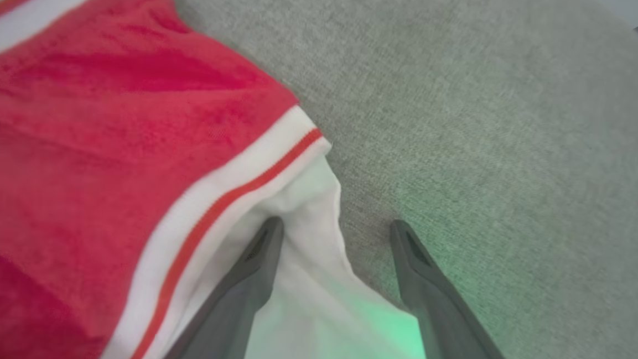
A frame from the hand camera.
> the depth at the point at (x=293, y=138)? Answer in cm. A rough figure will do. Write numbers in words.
nine centimetres
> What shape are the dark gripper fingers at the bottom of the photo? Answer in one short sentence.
They are narrow and long, with blunt, rounded tips.
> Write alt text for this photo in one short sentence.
Two dark gripper fingers reach toward red and white fabric on a grey surface.
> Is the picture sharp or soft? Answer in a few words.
Soft and slightly blurry
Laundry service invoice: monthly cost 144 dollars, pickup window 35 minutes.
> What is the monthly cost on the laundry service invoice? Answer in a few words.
144 dollars
